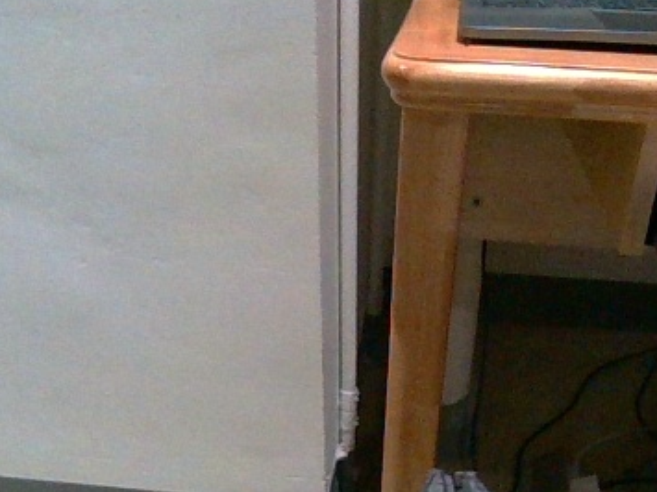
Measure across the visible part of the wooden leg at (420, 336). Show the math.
True size ≈ 3.6 cm
Edges: (391, 334), (447, 338)
Size in pixels = √((447 - 391)² + (338 - 334)²) = 56 px
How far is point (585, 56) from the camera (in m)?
0.40
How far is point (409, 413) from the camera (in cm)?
51.0
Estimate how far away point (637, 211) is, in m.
0.42
